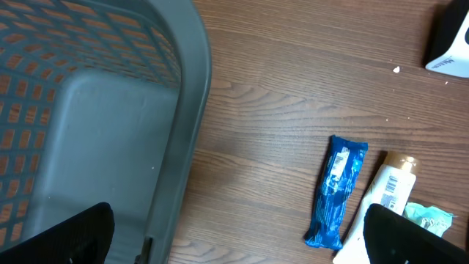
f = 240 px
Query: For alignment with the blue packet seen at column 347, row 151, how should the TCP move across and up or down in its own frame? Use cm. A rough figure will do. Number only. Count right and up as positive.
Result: (18, -12)
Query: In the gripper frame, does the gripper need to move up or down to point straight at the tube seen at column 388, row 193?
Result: down
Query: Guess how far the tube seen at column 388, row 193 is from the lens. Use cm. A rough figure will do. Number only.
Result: 37
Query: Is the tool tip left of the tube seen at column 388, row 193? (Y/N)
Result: Y
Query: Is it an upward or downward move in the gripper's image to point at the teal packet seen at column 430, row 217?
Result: down
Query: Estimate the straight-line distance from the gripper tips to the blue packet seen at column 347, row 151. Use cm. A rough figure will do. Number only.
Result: 34
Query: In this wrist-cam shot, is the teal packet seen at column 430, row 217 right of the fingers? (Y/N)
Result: Y
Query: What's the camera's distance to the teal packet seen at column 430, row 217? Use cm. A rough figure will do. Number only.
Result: 37
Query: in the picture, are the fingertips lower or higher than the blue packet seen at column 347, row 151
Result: lower
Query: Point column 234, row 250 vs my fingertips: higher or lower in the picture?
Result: lower
